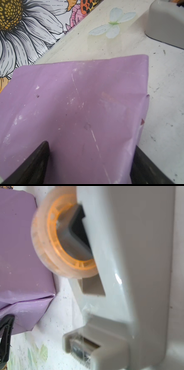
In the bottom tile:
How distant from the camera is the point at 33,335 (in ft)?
1.020

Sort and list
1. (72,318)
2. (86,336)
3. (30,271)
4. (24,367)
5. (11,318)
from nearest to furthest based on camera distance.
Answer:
(86,336), (72,318), (30,271), (11,318), (24,367)

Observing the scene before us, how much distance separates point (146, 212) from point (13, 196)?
0.254 m

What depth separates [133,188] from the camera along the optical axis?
0.059 meters

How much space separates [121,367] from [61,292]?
139 millimetres

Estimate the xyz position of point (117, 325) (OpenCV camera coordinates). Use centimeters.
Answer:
(1.3, 2.4, 7.2)

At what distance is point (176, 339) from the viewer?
7.3 centimetres

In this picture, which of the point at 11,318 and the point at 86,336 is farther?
the point at 11,318

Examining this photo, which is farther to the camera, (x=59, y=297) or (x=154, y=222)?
(x=59, y=297)

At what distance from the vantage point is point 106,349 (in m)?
0.064

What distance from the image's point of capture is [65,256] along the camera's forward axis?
0.069 metres

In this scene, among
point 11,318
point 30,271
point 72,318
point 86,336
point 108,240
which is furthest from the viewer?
point 11,318

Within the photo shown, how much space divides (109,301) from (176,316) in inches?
1.50

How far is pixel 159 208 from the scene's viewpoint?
6.7 cm

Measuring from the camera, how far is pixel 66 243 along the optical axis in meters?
0.067

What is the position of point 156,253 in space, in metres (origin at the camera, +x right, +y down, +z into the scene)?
(0.031, -0.011, 0.067)

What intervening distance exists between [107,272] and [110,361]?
38 mm

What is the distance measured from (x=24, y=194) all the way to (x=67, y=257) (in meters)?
0.252

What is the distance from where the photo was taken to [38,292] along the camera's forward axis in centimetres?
18.5

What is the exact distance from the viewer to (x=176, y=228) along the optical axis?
0.237 ft

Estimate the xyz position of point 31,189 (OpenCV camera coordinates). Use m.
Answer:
(-0.120, -0.164, 0.303)

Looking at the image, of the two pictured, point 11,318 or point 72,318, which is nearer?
point 72,318

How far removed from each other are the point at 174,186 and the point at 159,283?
48 mm
